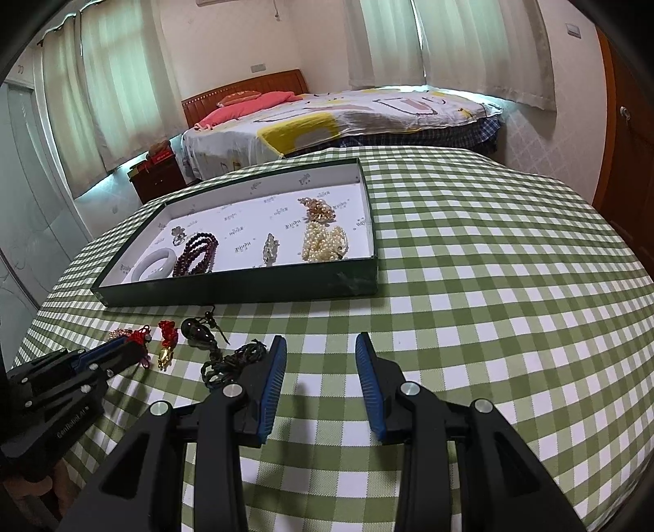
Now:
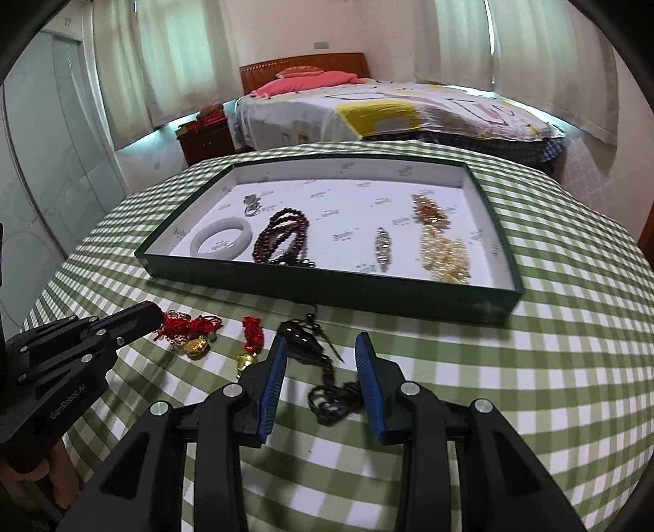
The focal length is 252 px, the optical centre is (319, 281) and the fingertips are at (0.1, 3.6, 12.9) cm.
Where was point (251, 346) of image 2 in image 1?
[167, 341]
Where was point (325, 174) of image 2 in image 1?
[238, 197]
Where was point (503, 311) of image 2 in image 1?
[365, 281]
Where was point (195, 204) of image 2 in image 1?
[135, 243]
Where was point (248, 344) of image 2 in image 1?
[165, 341]
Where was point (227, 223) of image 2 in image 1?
[159, 254]
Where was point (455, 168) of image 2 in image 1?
[351, 166]
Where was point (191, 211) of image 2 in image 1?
[132, 249]
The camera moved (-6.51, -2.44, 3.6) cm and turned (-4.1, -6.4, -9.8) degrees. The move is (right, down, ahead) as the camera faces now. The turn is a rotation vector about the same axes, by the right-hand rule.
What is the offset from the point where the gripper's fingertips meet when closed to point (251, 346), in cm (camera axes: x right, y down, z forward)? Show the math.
Same point in image 1: (167, 341)
Lens distortion: too large to triangulate
Depth by eye ≈ 15.1 cm
Right of the camera ≈ -4.3 cm
Down from the camera ≈ 4.1 cm
Offset = (right, down, depth) − fingertips = (-4.3, 4.1, 15.1) − (0.1, 3.6, 12.9) = (-4.4, 0.5, 2.2) cm
If I closed now, would that point be between the fingertips? no
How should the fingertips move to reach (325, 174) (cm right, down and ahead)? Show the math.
Same point in image 1: (238, 197)
Lens distortion: too large to triangulate
Depth by eye ≈ 31.0 cm
Right of the camera ≈ 0.8 cm
Down from the camera ≈ -14.1 cm
Offset = (right, down, depth) − fingertips = (0.8, -14.1, 31.0) − (0.1, 3.6, 12.9) = (0.7, -17.7, 18.1) cm
If I closed now, would that point be between the fingertips? no
